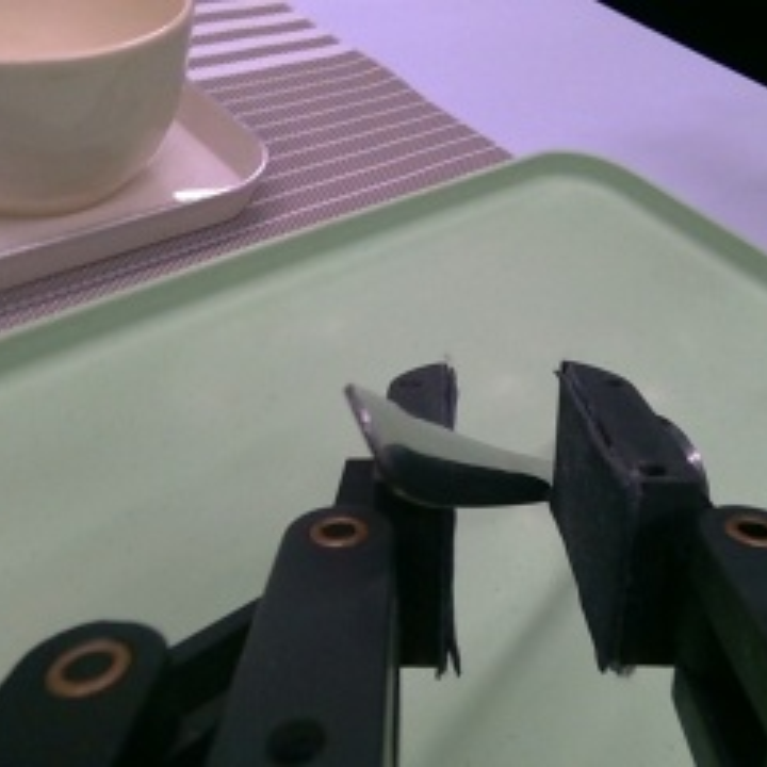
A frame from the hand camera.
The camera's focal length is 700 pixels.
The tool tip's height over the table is 0.08 metres.
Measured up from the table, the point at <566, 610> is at 0.00 metres.
